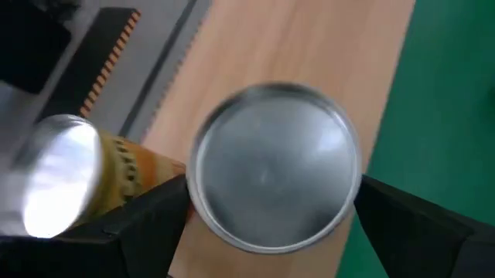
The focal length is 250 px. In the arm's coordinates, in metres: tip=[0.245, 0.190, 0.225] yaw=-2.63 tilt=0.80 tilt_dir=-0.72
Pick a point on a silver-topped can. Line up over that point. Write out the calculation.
Silver-topped can: at (275, 167)
Where the gripper would land: (272, 184)
Offset right in the picture ~ 0.006 m
Offset up in the picture ~ 0.004 m
Picture right, in the arm's axes = (cos(yaw), sin(yaw)) = (cos(-2.63), sin(-2.63)) = (-0.872, -0.490)
Picture up, in the arm's axes = (-sin(yaw), cos(yaw)) = (0.490, -0.872)
Move = offset right * picture right + offset up * picture up = 0.006 * (-0.872, -0.490) + 0.004 * (0.490, -0.872) = (-0.003, -0.006) m
Goal = tip + move = (0.245, 0.190) + (-0.003, -0.006) = (0.242, 0.184) m
Length of the move = sqrt((-0.003)**2 + (-0.006)**2) = 0.007 m
Lined up before the move (within 0.02 m)? 0.007 < 0.02, so yes
